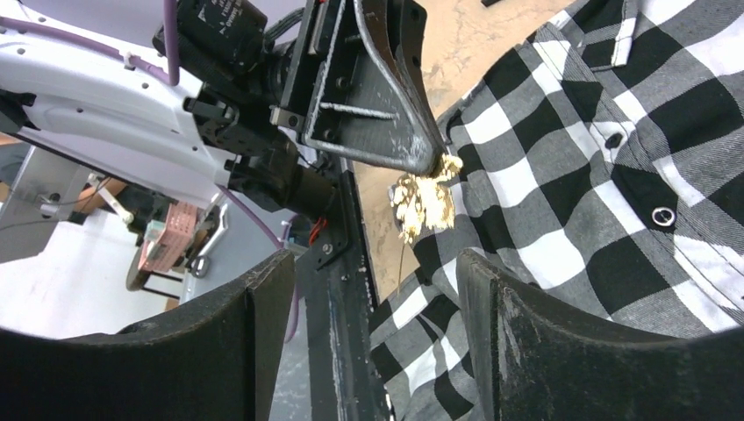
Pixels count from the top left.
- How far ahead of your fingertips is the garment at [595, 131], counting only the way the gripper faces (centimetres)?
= 15.4
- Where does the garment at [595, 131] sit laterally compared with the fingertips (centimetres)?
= 16.9 right
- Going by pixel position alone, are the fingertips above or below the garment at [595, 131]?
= below
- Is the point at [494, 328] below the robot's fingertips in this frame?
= yes
